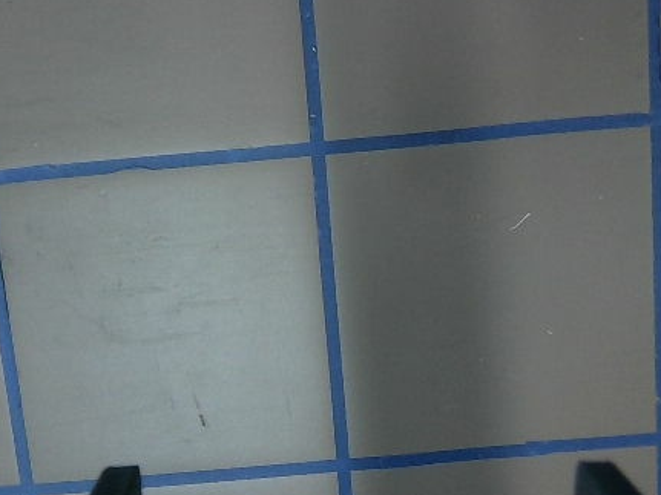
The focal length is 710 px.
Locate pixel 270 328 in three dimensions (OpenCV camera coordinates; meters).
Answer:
(-0.044, 0.060, 0.526)

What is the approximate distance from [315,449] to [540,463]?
0.171m

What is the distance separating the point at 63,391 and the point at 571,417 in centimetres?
38.1

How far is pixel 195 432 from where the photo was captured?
21.15 inches

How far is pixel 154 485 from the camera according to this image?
0.543 meters

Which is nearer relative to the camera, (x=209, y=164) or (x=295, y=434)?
(x=209, y=164)

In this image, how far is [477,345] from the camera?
533 millimetres

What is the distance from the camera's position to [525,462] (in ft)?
1.802

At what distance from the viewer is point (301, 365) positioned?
53.2cm

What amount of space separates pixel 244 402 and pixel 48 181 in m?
0.217

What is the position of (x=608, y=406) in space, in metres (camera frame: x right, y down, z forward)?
(0.207, 0.119, 0.544)

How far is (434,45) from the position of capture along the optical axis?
49.7 centimetres

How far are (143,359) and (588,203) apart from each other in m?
0.345

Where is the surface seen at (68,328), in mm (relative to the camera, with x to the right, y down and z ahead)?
(-194, 60, 521)

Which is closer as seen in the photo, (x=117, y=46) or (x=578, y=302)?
(x=117, y=46)

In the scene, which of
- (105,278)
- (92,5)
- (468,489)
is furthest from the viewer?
(468,489)

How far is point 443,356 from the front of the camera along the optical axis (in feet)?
1.752

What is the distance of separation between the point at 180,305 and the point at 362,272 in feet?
0.448

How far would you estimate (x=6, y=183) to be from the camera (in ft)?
1.645

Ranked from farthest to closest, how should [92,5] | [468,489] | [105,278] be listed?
[468,489]
[105,278]
[92,5]

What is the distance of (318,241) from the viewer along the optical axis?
517 mm

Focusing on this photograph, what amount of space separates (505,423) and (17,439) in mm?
368
